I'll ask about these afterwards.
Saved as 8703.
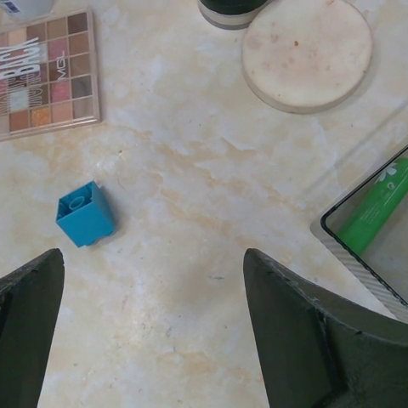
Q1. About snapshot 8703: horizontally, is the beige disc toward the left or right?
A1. right

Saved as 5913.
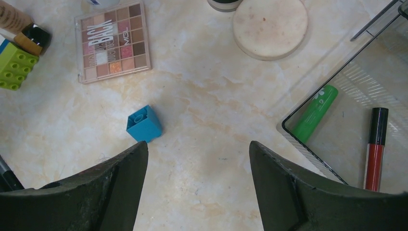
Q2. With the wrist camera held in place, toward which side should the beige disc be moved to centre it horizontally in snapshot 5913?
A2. left

